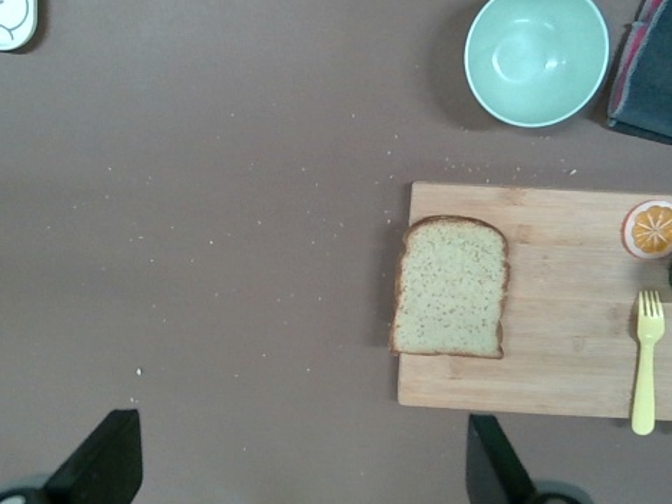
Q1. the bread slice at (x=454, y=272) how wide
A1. 10.5 cm

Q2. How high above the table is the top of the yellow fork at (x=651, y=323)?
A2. 2.4 cm

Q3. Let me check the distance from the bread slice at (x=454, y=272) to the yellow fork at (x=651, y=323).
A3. 20.2 cm

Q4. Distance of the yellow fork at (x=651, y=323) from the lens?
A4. 54.1 cm

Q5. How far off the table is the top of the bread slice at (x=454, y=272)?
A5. 3.1 cm

